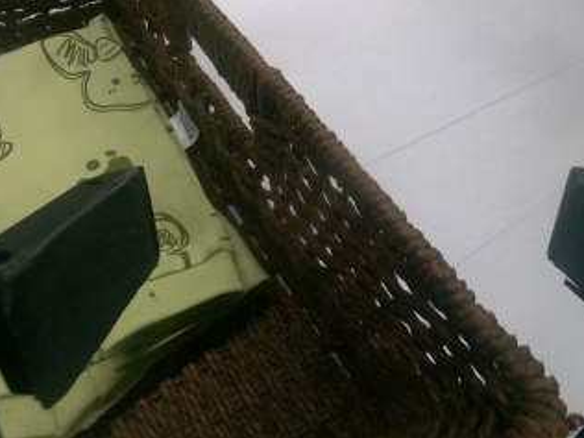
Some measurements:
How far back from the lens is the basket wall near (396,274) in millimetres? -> 130
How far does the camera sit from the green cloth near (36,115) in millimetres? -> 246
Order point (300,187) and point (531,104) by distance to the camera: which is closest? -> point (300,187)
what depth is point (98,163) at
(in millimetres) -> 229
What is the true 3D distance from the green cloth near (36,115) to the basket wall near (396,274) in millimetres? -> 232
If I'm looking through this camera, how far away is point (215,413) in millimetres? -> 192
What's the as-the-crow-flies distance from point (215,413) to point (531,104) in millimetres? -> 339
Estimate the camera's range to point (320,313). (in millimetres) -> 206
